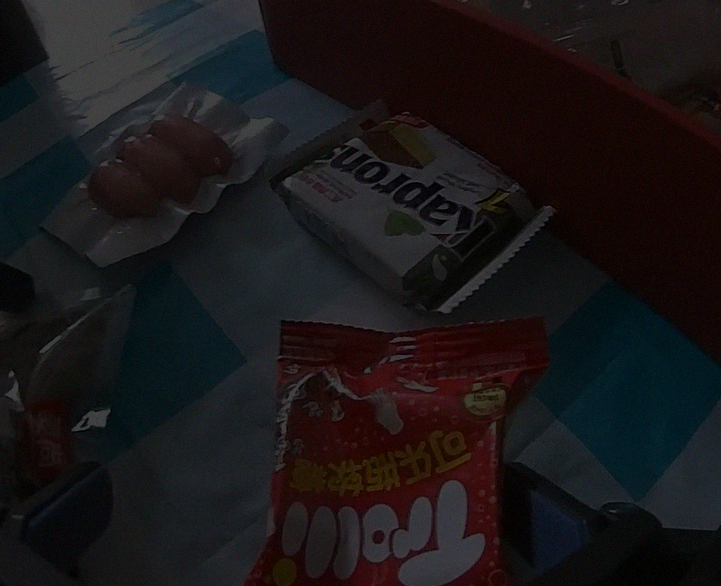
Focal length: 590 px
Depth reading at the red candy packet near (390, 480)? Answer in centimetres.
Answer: Approximately 13.6 cm.
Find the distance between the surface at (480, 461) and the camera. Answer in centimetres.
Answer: Approximately 12.7 cm.
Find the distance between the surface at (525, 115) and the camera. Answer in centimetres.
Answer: Roughly 17.2 cm.
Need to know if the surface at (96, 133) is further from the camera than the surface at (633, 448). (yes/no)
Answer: yes
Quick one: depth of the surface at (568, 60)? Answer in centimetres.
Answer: It's about 14.6 cm away.
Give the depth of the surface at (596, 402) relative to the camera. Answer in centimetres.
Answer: It's roughly 16.3 cm from the lens.
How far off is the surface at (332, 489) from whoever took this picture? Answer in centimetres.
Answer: 14.0 cm, roughly.
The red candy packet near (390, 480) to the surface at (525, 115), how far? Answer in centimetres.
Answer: The distance is about 11.5 cm.
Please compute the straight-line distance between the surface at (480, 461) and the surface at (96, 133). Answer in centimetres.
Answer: Best guess: 22.9 cm.
